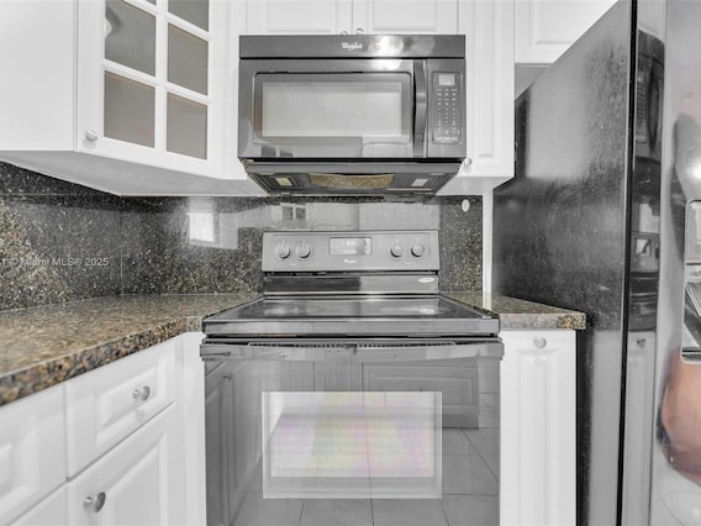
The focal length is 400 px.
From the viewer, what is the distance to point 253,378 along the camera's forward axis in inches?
41.1

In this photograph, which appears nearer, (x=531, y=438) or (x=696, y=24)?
(x=696, y=24)

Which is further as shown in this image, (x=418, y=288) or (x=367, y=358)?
(x=418, y=288)

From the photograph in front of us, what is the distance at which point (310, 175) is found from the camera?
1.44 m

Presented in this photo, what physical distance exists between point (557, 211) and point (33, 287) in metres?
1.65

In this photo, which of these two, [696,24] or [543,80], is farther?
[543,80]

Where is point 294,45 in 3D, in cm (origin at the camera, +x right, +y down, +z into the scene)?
(-18, -69, 127)

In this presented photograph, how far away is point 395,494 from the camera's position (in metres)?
1.05

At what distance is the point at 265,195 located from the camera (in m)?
1.72

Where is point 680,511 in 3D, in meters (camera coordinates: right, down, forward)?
(0.76, 0.57, 0.94)

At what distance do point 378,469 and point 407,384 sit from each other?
0.23 metres

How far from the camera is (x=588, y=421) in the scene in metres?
1.11

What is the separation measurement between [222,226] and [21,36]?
0.90 meters

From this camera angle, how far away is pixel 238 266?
1750mm

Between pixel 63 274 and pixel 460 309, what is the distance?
1330 mm

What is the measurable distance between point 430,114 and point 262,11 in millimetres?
668

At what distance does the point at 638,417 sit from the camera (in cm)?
96

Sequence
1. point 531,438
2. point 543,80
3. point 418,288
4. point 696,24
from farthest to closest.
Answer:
point 418,288 → point 543,80 → point 531,438 → point 696,24

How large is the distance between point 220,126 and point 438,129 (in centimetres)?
73

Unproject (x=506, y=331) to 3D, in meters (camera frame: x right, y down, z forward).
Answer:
(0.43, 0.19, 1.12)

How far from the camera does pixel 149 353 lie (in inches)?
36.5

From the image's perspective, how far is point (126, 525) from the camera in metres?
0.84

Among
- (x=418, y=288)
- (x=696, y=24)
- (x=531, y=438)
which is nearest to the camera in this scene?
(x=696, y=24)
